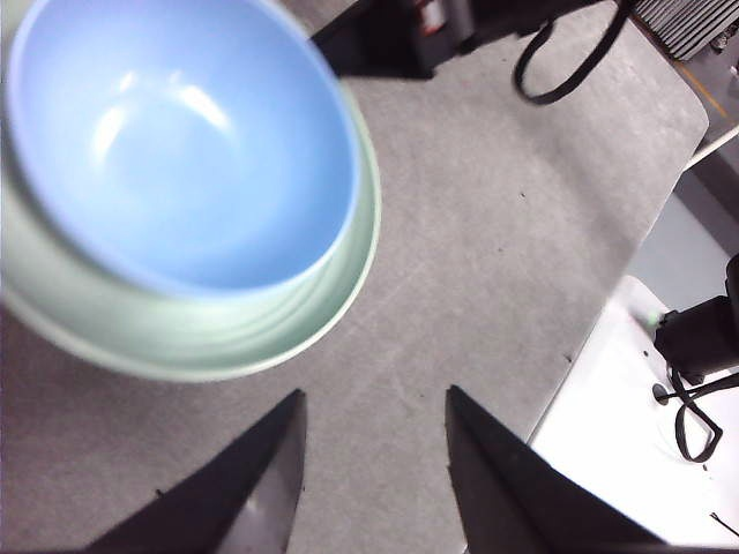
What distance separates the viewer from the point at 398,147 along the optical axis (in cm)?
44.7

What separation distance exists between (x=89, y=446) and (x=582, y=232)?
17.90 inches

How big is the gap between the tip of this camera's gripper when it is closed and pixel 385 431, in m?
0.219

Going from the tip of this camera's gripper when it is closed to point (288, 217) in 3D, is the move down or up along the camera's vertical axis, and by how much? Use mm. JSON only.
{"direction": "up", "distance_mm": 59}

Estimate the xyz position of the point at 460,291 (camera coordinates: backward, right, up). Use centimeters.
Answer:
(-41.3, 6.5, -1.1)

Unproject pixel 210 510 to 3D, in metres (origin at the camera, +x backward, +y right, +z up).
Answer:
(-0.075, -0.024, -0.033)

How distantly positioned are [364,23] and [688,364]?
41.3 centimetres

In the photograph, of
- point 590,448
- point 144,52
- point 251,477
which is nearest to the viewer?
point 251,477

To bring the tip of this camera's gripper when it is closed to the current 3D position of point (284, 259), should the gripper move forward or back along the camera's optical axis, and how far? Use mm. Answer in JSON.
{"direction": "forward", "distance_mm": 121}

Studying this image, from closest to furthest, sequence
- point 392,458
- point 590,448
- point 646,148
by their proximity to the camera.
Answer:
point 392,458, point 590,448, point 646,148

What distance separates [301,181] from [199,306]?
0.260 ft

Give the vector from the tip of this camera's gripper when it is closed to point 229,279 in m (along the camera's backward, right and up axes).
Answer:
(-0.114, -0.068, 0.029)

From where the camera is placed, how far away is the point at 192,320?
0.224 meters

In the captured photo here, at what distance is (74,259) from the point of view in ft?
0.687

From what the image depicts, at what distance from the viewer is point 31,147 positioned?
205mm

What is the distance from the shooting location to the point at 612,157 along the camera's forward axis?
616 mm

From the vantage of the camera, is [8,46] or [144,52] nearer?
[8,46]

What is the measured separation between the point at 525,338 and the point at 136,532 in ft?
1.268

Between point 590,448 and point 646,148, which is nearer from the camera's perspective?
point 590,448

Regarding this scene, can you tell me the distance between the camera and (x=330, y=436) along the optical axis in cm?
31.3

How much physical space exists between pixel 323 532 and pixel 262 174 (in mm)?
195

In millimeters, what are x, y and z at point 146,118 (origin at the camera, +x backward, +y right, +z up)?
(-250, -110, 76)

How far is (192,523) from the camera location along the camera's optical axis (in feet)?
0.235

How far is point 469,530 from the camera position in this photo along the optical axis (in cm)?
10.2

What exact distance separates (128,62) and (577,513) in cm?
25.4

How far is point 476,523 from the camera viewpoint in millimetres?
97

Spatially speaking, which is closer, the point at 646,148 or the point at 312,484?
the point at 312,484
